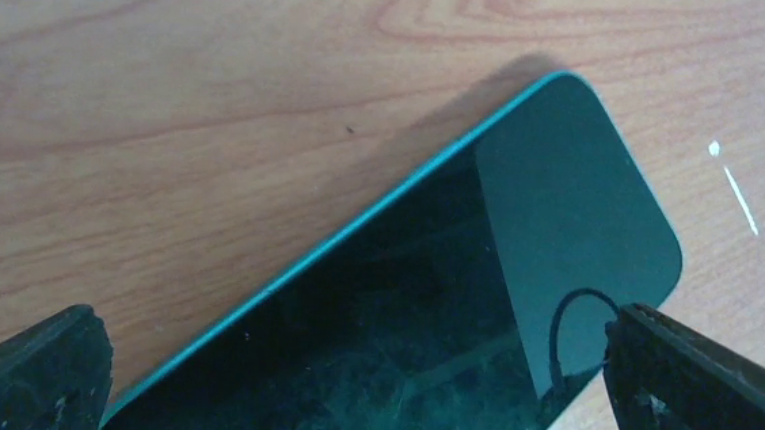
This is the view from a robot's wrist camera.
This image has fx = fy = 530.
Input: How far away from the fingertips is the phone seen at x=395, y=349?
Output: 2.7 cm
